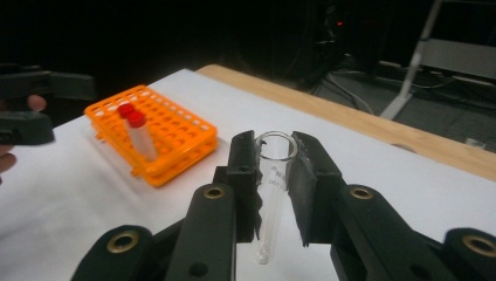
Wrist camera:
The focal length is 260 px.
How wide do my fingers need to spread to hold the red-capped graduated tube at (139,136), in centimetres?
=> ~2.4 cm
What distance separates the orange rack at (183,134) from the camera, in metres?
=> ~0.386 m
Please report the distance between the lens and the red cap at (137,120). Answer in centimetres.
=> ~29.3 cm
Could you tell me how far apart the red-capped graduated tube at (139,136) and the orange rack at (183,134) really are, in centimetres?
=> ~8.5 cm
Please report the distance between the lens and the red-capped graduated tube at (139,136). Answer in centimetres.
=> ~30.7 cm
